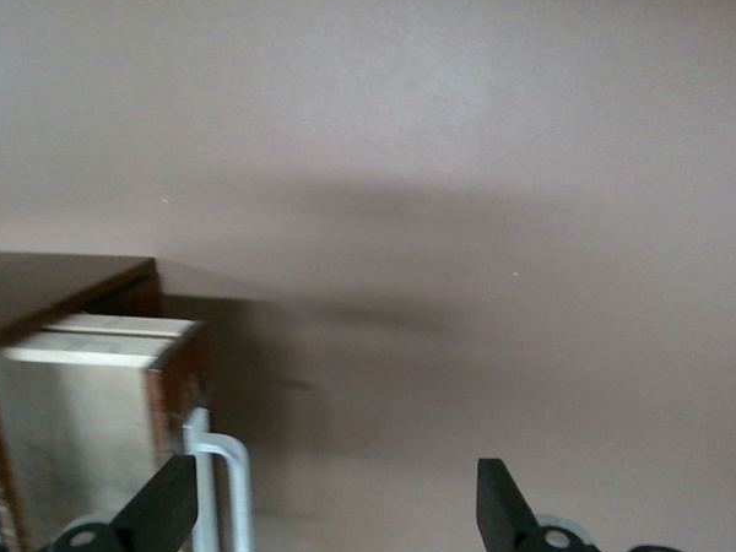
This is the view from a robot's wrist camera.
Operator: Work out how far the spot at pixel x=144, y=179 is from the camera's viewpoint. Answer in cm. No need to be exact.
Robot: 44
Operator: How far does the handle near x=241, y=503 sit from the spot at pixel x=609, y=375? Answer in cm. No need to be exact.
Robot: 35
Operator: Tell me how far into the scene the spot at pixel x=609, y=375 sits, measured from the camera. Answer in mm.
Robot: 458
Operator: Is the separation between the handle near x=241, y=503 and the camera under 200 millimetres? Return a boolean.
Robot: false
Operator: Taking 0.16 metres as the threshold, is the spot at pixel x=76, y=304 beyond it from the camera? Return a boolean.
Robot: true
